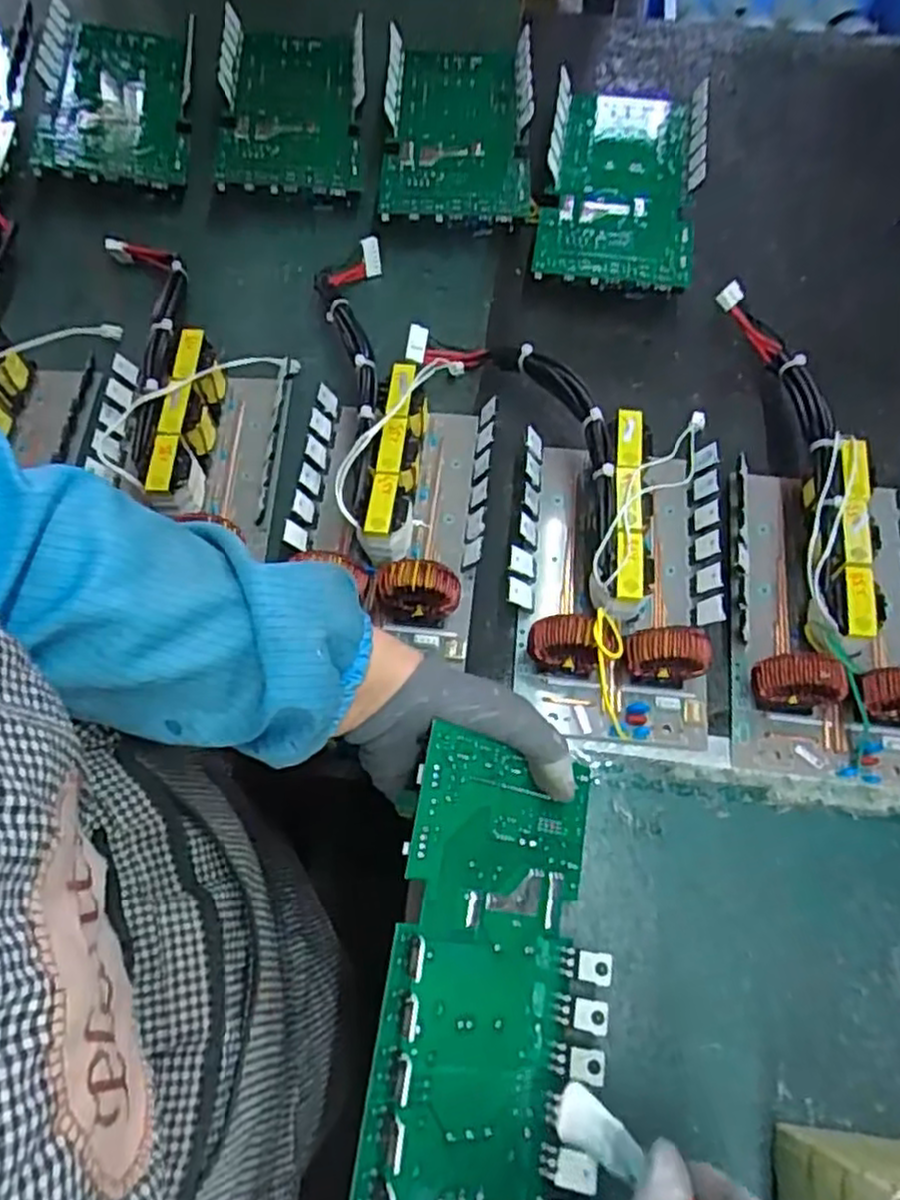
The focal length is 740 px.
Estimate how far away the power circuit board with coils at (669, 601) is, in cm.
48.6
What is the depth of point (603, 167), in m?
0.631
